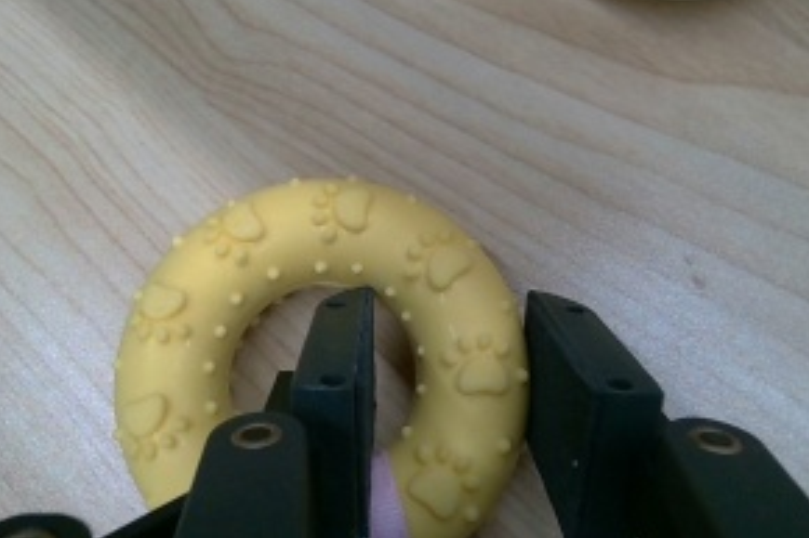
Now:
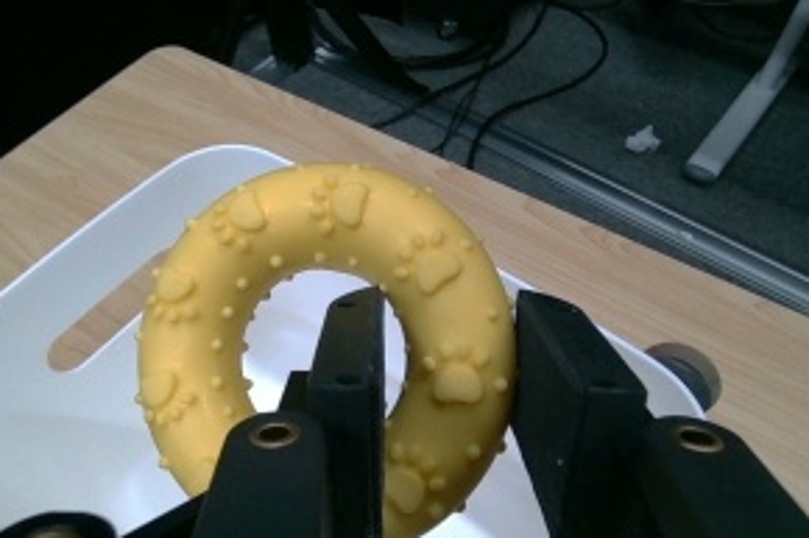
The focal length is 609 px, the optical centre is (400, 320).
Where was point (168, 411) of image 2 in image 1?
moved
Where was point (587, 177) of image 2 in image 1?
out of view
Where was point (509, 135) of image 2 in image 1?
out of view
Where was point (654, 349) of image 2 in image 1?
out of view
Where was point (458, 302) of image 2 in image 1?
moved
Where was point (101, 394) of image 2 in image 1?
out of view
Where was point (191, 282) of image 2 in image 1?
moved
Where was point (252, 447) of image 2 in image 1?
on the gripper
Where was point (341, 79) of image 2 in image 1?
out of view
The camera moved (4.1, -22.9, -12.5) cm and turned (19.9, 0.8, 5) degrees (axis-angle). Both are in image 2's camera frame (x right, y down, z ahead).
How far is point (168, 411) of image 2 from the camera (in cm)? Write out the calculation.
Same point in image 1: it moved, so can't triangulate
Depth by eye ≈ 9.7 cm
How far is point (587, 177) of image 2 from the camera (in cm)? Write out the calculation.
Same point in image 1: out of view, so can't triangulate
Depth by eye ≈ 127.8 cm
